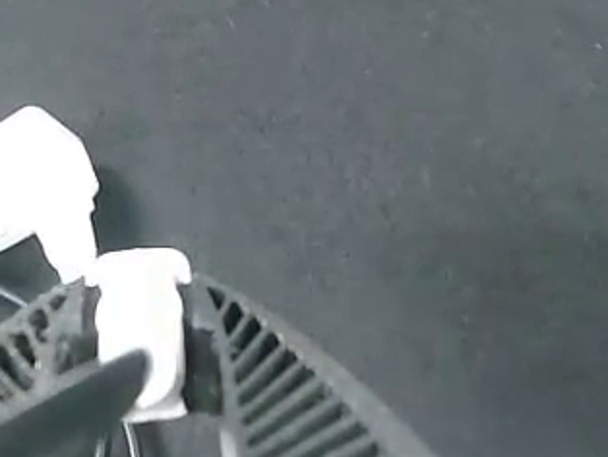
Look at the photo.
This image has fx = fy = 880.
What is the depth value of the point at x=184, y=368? 11.9cm
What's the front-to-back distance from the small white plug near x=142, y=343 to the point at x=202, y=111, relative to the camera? 14.8cm
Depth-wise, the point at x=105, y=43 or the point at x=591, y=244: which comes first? The point at x=591, y=244
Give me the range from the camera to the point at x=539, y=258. 23.6cm
